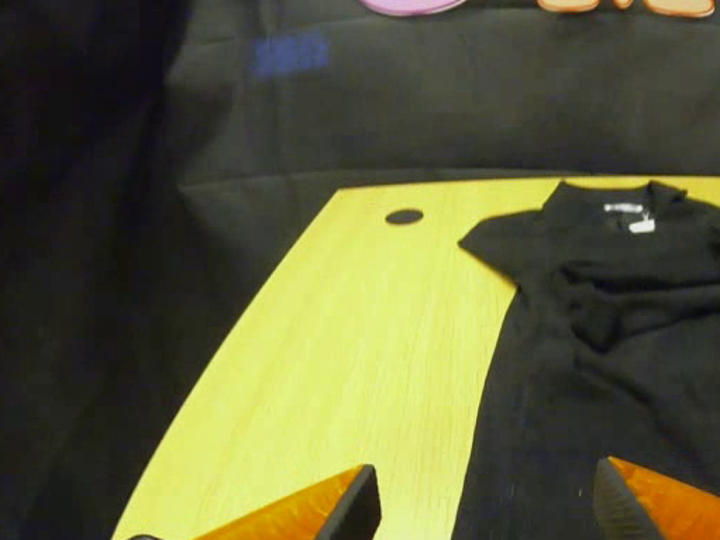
camera-to-surface at 448,95 distance (mm):
750
depth at the surface at 238,403 (mm):
327
est. distance the surface at 182,79 to the surface at 448,95 (mm):
563
deeper of the surface at 234,367 and the surface at 182,79:
surface at 182,79
range to the surface at 398,358 (mm):
341
lens-to-surface at 181,89 distance (mm):
829
camera-to-surface at 188,61 distance (mm):
809
